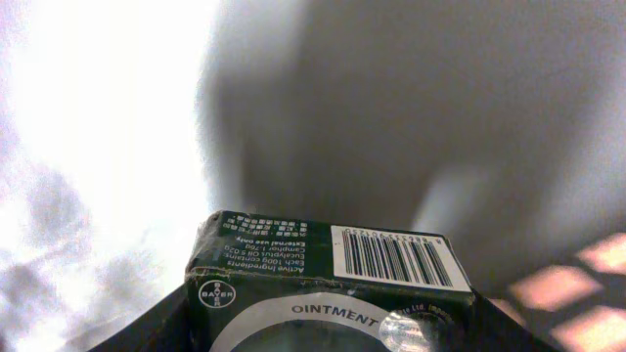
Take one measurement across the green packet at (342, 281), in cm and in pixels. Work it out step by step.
Actual size: about 6.1 cm
Edges: (185, 281), (468, 281)
Apparent size = 468 - 185 = 283 px
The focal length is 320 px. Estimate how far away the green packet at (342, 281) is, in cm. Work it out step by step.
Distance = focal length * actual size / apparent size = 320 * 6.1 / 283 = 6.9 cm
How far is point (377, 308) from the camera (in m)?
0.067
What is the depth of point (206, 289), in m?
0.065
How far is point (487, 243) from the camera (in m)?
0.147
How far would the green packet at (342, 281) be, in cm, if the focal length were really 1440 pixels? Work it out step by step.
Distance = focal length * actual size / apparent size = 1440 * 6.1 / 283 = 31.0 cm
